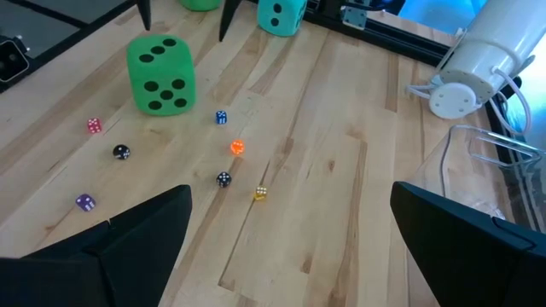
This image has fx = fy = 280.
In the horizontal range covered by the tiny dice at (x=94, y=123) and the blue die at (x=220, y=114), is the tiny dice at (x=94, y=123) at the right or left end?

left

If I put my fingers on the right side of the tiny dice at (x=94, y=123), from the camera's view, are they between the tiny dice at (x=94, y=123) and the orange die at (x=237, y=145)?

yes

